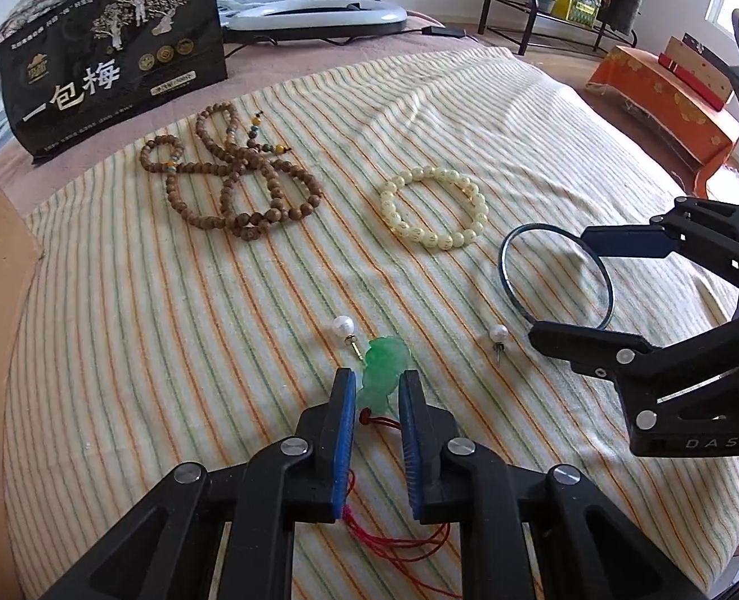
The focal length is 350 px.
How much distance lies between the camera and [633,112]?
1.031 metres

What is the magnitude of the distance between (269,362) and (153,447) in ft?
0.204

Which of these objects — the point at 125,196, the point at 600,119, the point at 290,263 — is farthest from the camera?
the point at 600,119

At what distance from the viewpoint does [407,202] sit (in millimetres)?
183

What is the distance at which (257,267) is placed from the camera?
155 mm

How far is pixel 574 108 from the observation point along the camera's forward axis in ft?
0.921

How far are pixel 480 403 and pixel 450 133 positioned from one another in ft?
0.612

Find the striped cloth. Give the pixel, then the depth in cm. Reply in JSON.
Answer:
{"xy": [147, 331], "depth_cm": 13.4}

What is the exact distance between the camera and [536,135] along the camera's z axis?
0.238m

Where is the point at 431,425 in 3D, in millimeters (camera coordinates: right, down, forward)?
(16, 32, 85)

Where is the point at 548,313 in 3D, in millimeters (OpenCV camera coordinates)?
(88, 7, 155)

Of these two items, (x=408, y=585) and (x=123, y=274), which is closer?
(x=408, y=585)

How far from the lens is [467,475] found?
67mm

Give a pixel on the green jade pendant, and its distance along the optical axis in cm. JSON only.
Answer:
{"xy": [385, 368], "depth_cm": 11.9}

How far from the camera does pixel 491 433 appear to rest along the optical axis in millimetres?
125

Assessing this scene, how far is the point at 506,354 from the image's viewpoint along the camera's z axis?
0.468 feet

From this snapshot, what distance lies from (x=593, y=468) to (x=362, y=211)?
16.8 centimetres

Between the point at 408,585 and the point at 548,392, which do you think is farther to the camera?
the point at 548,392

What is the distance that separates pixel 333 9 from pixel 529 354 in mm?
570
